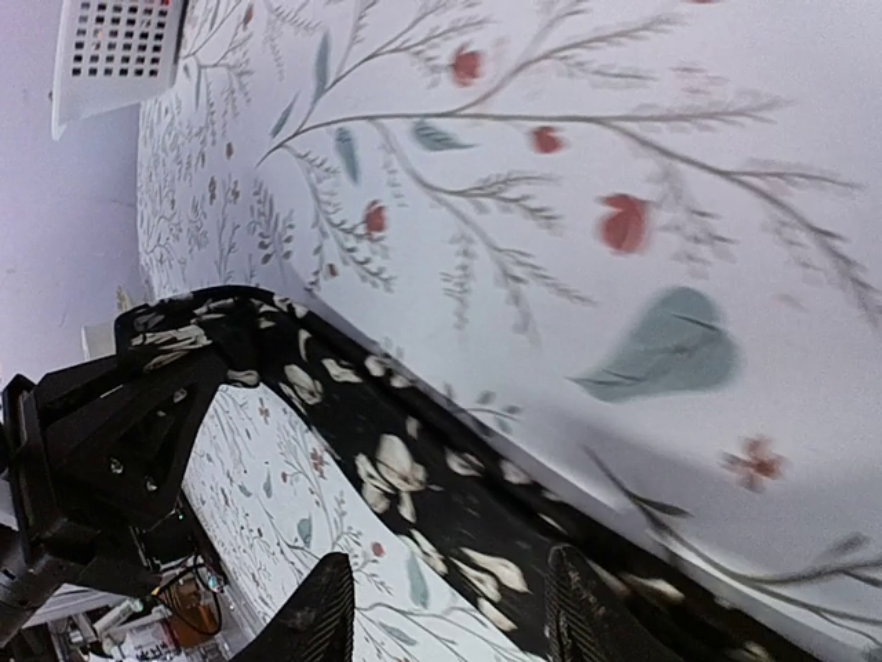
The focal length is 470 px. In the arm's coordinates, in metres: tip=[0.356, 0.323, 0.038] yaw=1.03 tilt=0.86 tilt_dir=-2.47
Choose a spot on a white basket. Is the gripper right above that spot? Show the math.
White basket: at (117, 44)
Spot straight below the gripper: (504, 534)
Gap right in the image ≈ -0.322 m
Gap up in the image ≈ 0.247 m
Image right, in the arm's axes = (cos(yaw), sin(yaw)) = (cos(1.03), sin(1.03)) = (0.515, 0.857)
Image up, in the arm's axes = (-sin(yaw), cos(yaw)) = (-0.857, 0.515)
Move = gap right × image right + gap up × image up = -0.322 × (0.515, 0.857) + 0.247 × (-0.857, 0.515) = (-0.378, -0.149) m
New position = tip + move = (0.356, 0.323) + (-0.378, -0.149) = (-0.022, 0.174) m
Length of the move = √((-0.378)² + (-0.149)²) = 0.406 m
Lined up (within 0.02 m)? 0.406 ≥ 0.02, so no
